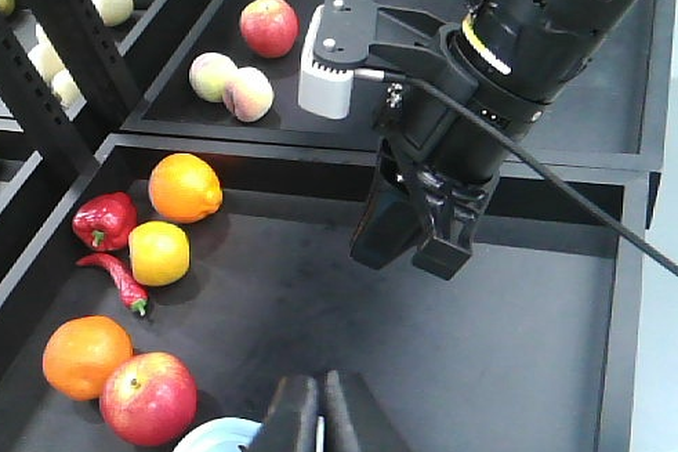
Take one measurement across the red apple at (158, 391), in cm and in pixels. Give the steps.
Real size ≈ 9.3 cm
Edges: (117, 433), (184, 366)
Size in pixels = √((184 − 117)² + (433 − 366)²) = 95 px
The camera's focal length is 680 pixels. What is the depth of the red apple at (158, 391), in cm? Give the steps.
Depth = focal length × real size ÷ size in pixels = 680 × 9.3 ÷ 95 = 66.6 cm
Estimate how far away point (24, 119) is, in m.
0.901
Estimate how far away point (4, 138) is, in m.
1.080
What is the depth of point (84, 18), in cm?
92.2
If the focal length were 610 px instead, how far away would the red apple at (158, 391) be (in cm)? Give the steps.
Depth = focal length × real size ÷ size in pixels = 610 × 9.3 ÷ 95 = 59.7 cm
